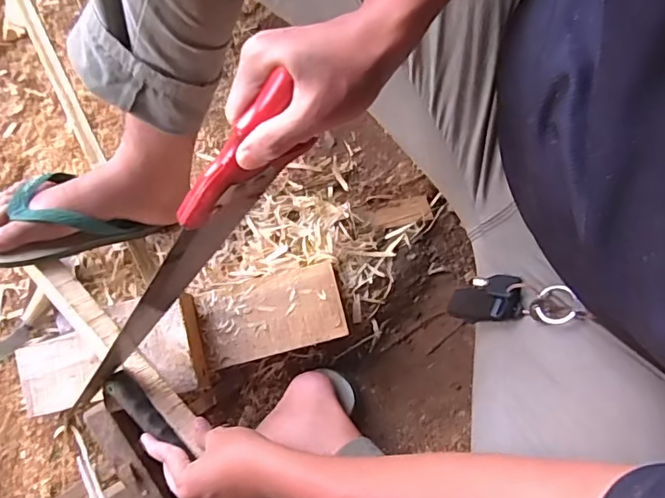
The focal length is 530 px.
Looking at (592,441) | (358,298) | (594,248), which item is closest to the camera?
(594,248)

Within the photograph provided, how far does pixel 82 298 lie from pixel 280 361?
25.6 centimetres

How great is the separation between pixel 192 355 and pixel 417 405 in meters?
0.297

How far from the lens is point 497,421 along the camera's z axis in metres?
0.432

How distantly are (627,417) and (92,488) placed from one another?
0.612 m

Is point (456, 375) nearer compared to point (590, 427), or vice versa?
point (590, 427)

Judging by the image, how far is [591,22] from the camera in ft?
0.917

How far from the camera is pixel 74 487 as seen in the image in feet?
2.117

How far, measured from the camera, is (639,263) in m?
0.246

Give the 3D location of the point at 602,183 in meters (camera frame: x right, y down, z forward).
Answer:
(0.134, -0.033, 0.263)

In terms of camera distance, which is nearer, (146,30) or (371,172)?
(146,30)

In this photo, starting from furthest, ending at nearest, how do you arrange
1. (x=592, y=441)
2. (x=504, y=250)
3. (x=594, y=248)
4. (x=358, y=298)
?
(x=358, y=298)
(x=504, y=250)
(x=592, y=441)
(x=594, y=248)

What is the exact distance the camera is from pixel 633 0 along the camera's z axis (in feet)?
0.690

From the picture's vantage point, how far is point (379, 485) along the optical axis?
15.64 inches

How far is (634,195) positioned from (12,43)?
0.834m

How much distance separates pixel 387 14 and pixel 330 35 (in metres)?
0.038

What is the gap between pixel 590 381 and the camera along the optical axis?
0.386m

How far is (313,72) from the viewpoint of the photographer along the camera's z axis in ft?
1.044

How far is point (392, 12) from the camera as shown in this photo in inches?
12.91

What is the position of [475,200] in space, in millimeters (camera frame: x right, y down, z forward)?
(126, -43, 465)

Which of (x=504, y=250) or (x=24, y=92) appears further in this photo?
(x=24, y=92)

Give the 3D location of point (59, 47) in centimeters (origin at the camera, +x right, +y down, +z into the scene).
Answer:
(-39.3, -29.1, 76.1)

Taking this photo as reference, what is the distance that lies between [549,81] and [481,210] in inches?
6.96
